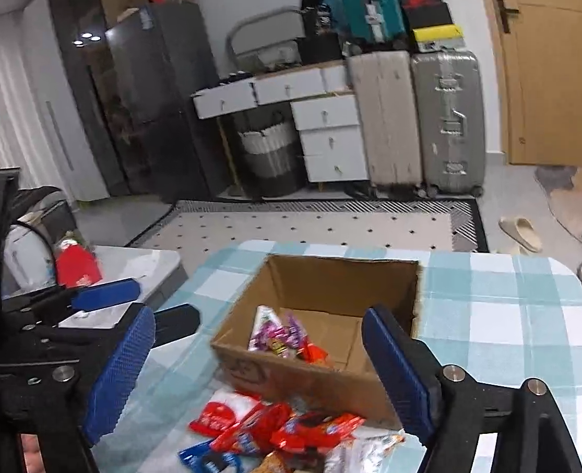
Q: How much farther into the scene does point (320, 186) lie than point (363, 125)?
A: about 42 cm
Q: How much farther into the scene does point (33, 164) lie than point (318, 214)?
A: about 67 cm
Q: How much farther into the scene does point (327, 198) lie than point (9, 290)?
A: about 115 cm
Q: How far away does point (72, 36) sit from the point where this was shot?
A: about 177 cm
